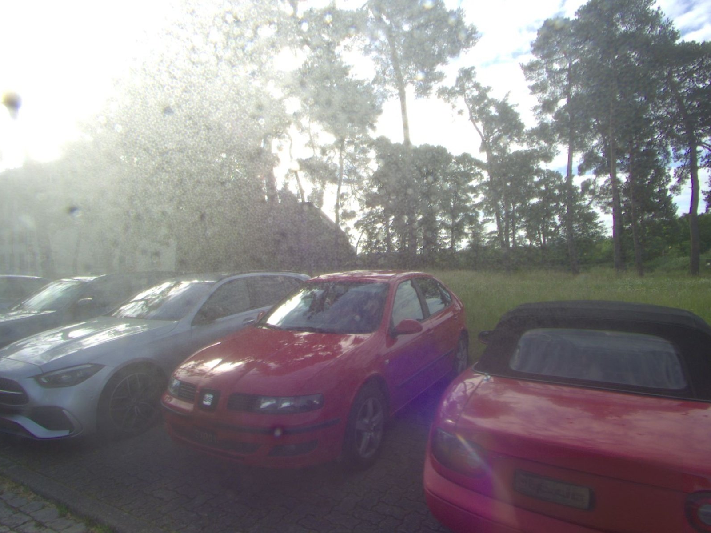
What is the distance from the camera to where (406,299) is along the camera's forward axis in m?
4.76

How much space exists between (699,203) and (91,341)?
149 ft

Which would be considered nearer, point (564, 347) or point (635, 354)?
point (635, 354)

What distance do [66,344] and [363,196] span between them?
55.1m

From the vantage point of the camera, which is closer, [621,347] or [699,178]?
[621,347]

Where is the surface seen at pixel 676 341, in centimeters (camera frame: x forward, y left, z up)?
(241, -174, -39)

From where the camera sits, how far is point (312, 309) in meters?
5.31

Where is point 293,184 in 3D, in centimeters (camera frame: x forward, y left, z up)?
(1324, 190, 239)

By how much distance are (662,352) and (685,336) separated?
3.00 ft

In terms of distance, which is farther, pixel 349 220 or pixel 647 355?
pixel 349 220

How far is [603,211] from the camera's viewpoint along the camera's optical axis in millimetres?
50199

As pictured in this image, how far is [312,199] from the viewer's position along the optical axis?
13993 millimetres

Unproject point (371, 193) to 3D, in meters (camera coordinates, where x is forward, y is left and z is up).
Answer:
(54.40, -1.87, 8.66)

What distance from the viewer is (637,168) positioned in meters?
41.4

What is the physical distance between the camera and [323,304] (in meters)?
5.34

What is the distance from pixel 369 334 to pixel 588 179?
50.7 metres

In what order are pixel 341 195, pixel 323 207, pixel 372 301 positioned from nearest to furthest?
pixel 372 301 < pixel 323 207 < pixel 341 195

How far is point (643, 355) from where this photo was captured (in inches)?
131

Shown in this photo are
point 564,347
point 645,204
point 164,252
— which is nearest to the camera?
point 564,347

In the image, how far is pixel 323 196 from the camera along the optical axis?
1421cm

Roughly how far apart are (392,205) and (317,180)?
36.9 m

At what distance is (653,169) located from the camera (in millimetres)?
41705

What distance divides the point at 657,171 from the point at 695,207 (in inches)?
219
